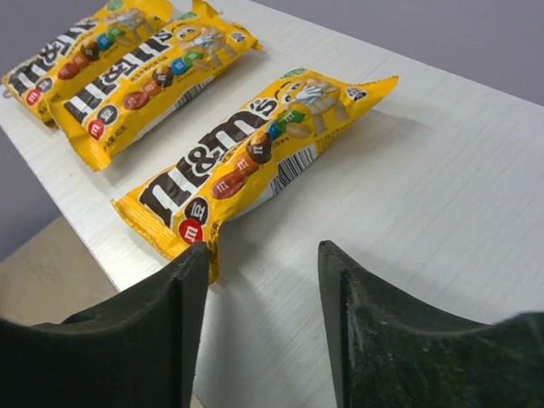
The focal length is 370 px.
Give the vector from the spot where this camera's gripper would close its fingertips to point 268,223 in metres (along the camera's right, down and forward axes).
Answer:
(0.002, -0.009, 0.018)

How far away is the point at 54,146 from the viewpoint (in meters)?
0.230

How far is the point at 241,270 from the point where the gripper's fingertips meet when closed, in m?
0.016

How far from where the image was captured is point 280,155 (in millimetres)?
161

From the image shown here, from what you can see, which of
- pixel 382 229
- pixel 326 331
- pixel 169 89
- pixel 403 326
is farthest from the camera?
pixel 169 89

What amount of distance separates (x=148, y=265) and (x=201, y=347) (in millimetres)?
47

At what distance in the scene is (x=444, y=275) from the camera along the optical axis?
0.455ft

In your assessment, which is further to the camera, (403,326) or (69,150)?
(69,150)

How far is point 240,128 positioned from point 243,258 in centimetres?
5.8

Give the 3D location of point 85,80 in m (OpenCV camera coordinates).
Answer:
(-0.126, -0.083, 0.247)

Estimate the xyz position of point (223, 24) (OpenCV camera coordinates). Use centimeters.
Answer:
(-3.1, -11.4, 23.5)

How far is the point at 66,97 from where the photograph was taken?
0.241 metres

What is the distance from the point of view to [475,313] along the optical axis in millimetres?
129

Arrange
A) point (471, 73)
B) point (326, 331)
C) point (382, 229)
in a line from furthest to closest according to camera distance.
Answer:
point (471, 73) → point (382, 229) → point (326, 331)

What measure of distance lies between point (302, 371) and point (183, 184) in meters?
0.089

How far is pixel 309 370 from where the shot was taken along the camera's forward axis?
0.425 feet

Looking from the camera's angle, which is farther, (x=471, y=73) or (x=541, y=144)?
(x=471, y=73)

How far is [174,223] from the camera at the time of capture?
156mm

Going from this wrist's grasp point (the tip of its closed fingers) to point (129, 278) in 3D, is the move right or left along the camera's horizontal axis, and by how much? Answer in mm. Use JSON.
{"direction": "left", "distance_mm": 61}

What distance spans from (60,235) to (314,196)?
63.4cm

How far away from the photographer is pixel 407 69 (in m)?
0.207

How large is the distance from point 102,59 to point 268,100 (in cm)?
14.9

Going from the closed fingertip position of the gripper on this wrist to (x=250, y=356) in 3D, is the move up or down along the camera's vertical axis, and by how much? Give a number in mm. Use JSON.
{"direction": "down", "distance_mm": 39}

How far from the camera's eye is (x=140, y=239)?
17.7 centimetres

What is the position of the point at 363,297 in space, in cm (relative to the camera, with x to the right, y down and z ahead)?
(2.1, 2.2, 8.6)

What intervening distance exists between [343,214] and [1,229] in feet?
2.355
